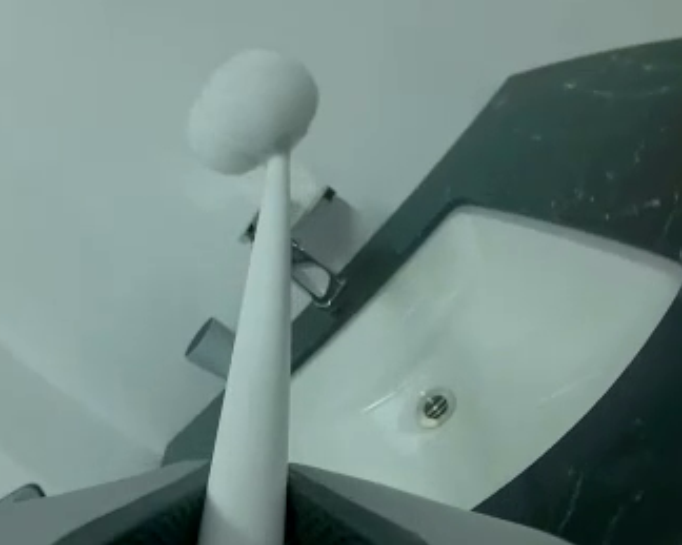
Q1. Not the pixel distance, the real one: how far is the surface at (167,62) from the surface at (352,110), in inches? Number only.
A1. 13.0

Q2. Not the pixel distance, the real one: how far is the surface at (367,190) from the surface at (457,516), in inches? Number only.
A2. 21.4

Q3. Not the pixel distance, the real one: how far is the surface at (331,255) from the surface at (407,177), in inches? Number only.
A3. 7.8

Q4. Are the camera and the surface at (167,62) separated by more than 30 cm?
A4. Yes.

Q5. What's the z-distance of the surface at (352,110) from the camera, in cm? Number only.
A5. 53.4

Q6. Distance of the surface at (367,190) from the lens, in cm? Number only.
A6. 57.4

